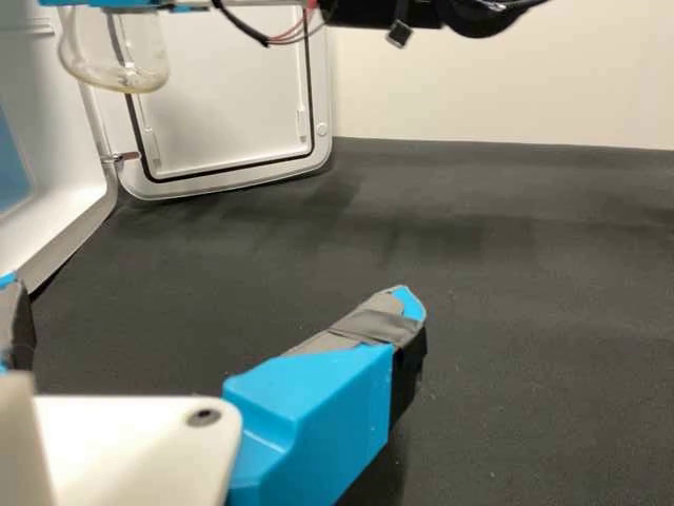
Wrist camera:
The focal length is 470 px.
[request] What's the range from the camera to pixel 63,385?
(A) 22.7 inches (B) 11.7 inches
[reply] (B)
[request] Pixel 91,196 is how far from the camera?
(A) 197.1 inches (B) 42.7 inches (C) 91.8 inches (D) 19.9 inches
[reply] (D)
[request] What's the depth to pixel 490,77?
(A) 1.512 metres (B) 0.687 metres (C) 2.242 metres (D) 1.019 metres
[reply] (B)
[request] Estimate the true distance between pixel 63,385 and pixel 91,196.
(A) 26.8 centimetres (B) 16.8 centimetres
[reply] (A)
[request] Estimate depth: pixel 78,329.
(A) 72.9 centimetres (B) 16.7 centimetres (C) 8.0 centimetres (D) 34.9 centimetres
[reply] (D)
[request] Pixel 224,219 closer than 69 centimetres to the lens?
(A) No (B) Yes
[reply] (B)
